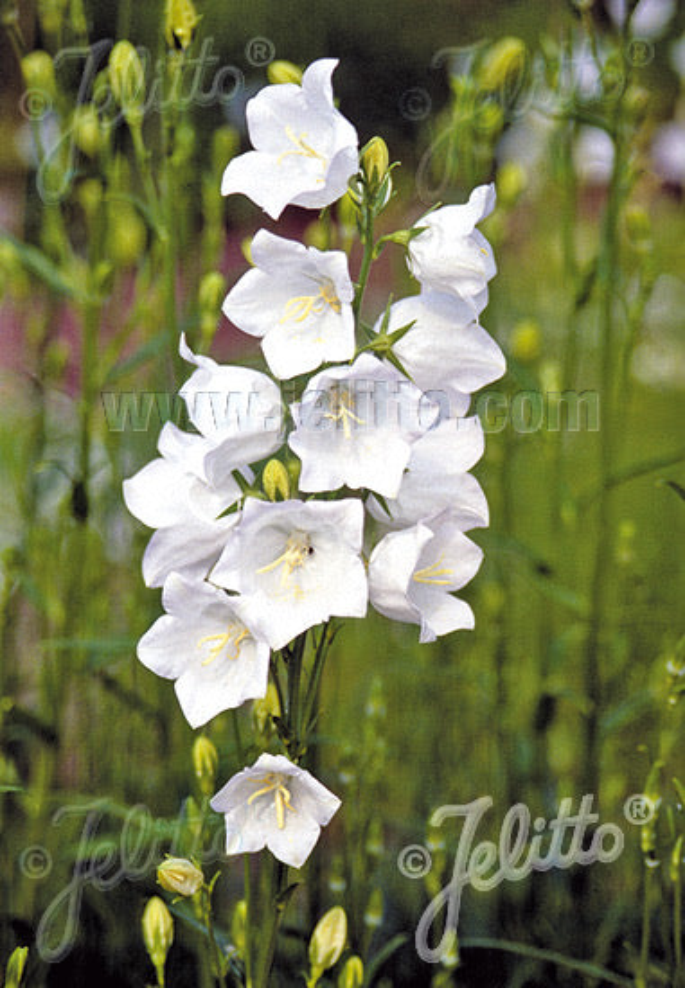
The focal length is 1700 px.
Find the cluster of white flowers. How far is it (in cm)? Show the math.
Location: (329, 442)
Edges: (238, 852), (335, 65)
Apparent size = sqrt((335 - 238)^2 + (852 - 65)^2) = 793 px
True size ≈ 19.6 cm
Depth = focal length * true size / apparent size = 1700 * 19.6 / 793 = 42.0 cm
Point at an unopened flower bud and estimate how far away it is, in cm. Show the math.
Location: (128, 81)
Edges: (121, 42), (135, 124)
Apparent size = sqrt((135 - 121)^2 + (124 - 42)^2) = 83 px
True size ≈ 2.5 cm
Depth = focal length * true size / apparent size = 1700 * 2.5 / 83 = 51.2 cm
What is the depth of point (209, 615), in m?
0.42
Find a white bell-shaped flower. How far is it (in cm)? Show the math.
Location: (182, 507)
Edges: (182, 432), (182, 573)
Apparent size = 573 - 432 = 141 px
True size ≈ 3.5 cm
Depth = focal length * true size / apparent size = 1700 * 3.5 / 141 = 42.2 cm
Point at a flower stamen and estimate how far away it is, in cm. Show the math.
Location: (311, 304)
Edges: (279, 320), (335, 293)
Apparent size = sqrt((335 - 279)^2 + (320 - 293)^2) = 62 px
True size ≈ 1.5 cm
Depth = focal length * true size / apparent size = 1700 * 1.5 / 62 = 41.1 cm
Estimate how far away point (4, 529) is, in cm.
63.0
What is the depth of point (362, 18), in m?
0.61
